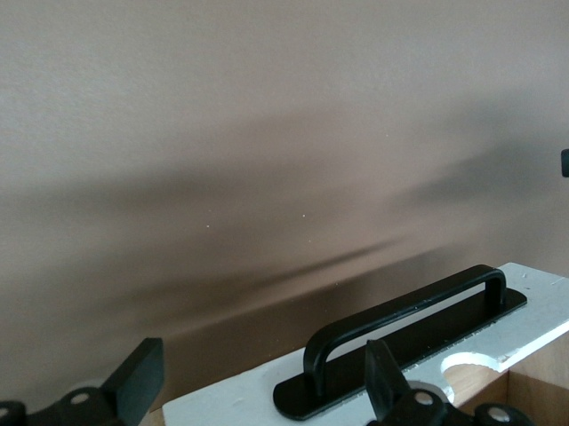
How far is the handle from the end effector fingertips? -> 5.5 centimetres.
